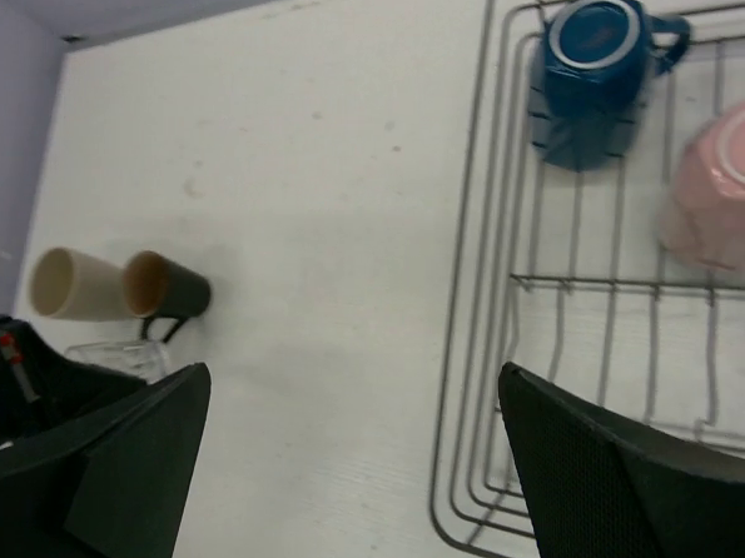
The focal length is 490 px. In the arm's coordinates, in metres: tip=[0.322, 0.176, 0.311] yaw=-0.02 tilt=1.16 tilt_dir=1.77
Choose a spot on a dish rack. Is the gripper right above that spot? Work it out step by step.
Dish rack: pixel (569, 288)
Where the gripper would land: (511, 398)
Offset right in the image ≈ 0.052 m
Offset up in the image ≈ 0.087 m
Image right, in the arm's axes = (cos(yaw), sin(yaw)) = (cos(-0.02), sin(-0.02)) = (1.000, -0.020)
Image up, in the arm's axes = (-sin(yaw), cos(yaw)) = (0.020, 1.000)
Move = offset right × image right + offset up × image up = 0.052 × (1.000, -0.020) + 0.087 × (0.020, 1.000) = (0.054, 0.086) m
Target = tip + move = (0.322, 0.176) + (0.054, 0.086) = (0.376, 0.262) m
Distance to move = √(0.054² + 0.086²) = 0.102 m
Lined up (within 0.02 m)? 0.102 ≥ 0.02, so no
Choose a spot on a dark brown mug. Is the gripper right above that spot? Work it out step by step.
Dark brown mug: pixel (168, 288)
Where the gripper would land: (511, 398)
Offset right in the image ≈ -0.305 m
Offset up in the image ≈ 0.107 m
Image right, in the arm's axes = (cos(yaw), sin(yaw)) = (cos(-0.02), sin(-0.02)) = (1.000, -0.020)
Image up, in the arm's axes = (-sin(yaw), cos(yaw)) = (0.020, 1.000)
Move = offset right × image right + offset up × image up = -0.305 × (1.000, -0.020) + 0.107 × (0.020, 1.000) = (-0.303, 0.113) m
Target = tip + move = (0.322, 0.176) + (-0.303, 0.113) = (0.019, 0.289) m
Distance to move = √((-0.303)² + 0.113²) = 0.323 m
Lined up (within 0.02 m)? 0.323 ≥ 0.02, so no
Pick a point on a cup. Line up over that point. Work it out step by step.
Cup: pixel (709, 190)
Where the gripper would land: (511, 398)
Offset right in the image ≈ 0.131 m
Offset up in the image ≈ 0.103 m
Image right, in the arm's axes = (cos(yaw), sin(yaw)) = (cos(-0.02), sin(-0.02)) = (1.000, -0.020)
Image up, in the arm's axes = (-sin(yaw), cos(yaw)) = (0.020, 1.000)
Move = offset right × image right + offset up × image up = 0.131 × (1.000, -0.020) + 0.103 × (0.020, 1.000) = (0.133, 0.100) m
Target = tip + move = (0.322, 0.176) + (0.133, 0.100) = (0.455, 0.276) m
Distance to move = √(0.133² + 0.100²) = 0.166 m
Lined up before the move (within 0.02 m)? 0.166 ≥ 0.02, so no
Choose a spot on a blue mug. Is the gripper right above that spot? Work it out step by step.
Blue mug: pixel (587, 74)
Where the gripper would land: (511, 398)
Offset right in the image ≈ 0.079 m
Offset up in the image ≈ 0.184 m
Image right, in the arm's axes = (cos(yaw), sin(yaw)) = (cos(-0.02), sin(-0.02)) = (1.000, -0.020)
Image up, in the arm's axes = (-sin(yaw), cos(yaw)) = (0.020, 1.000)
Move = offset right × image right + offset up × image up = 0.079 × (1.000, -0.020) + 0.184 × (0.020, 1.000) = (0.083, 0.182) m
Target = tip + move = (0.322, 0.176) + (0.083, 0.182) = (0.405, 0.358) m
Distance to move = √(0.083² + 0.182²) = 0.200 m
Lined up (within 0.02 m)? 0.200 ≥ 0.02, so no
